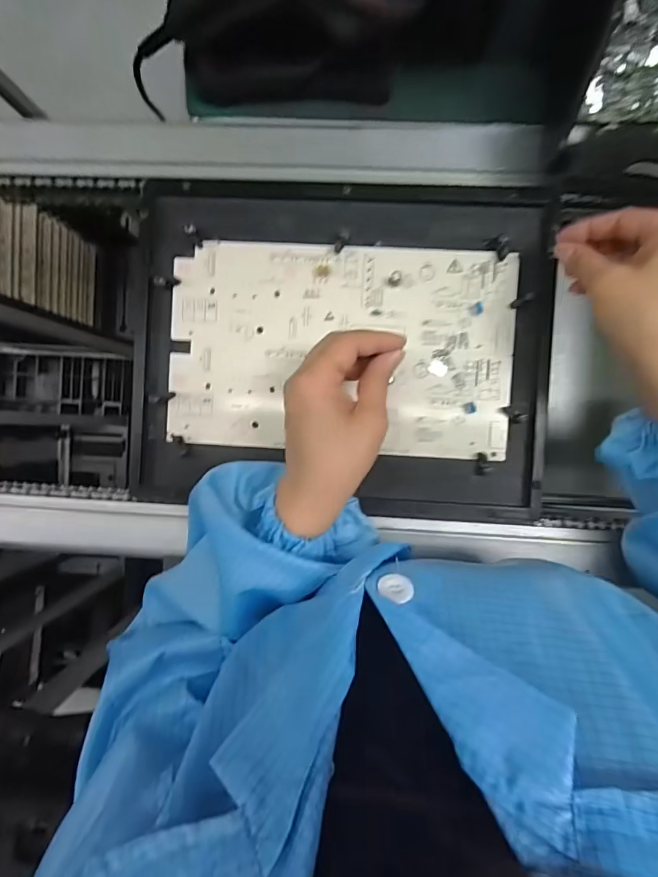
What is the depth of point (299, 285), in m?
0.37
